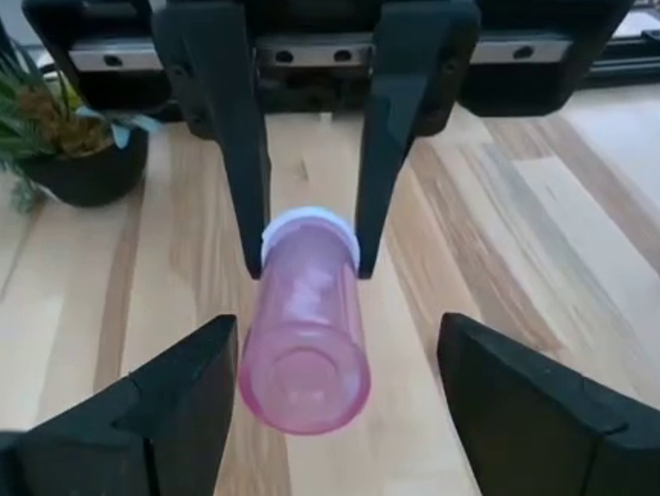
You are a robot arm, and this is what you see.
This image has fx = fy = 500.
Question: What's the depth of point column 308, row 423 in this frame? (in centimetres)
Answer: 9.2 centimetres

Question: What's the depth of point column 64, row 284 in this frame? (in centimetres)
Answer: 32.1 centimetres

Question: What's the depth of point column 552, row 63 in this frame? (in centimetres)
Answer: 17.7 centimetres

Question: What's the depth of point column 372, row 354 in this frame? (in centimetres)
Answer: 29.4 centimetres

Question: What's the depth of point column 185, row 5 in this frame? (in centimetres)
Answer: 14.5 centimetres

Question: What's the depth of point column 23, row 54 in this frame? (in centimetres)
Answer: 31.0 centimetres

